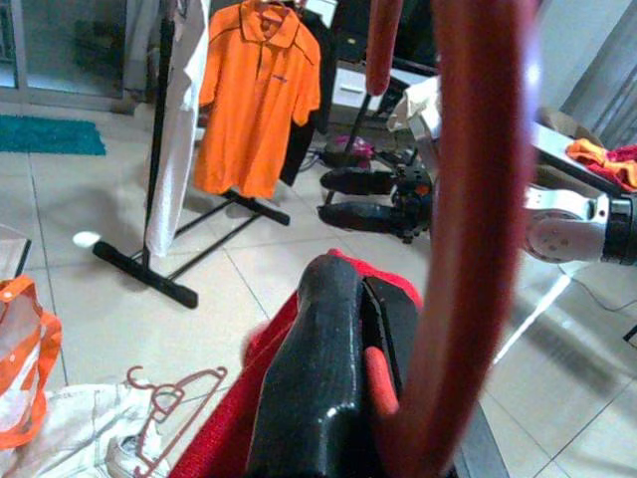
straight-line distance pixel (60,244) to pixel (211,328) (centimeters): 53.0
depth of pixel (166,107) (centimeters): 95.4
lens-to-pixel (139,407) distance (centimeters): 86.5
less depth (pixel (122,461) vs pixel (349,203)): pixel (349,203)
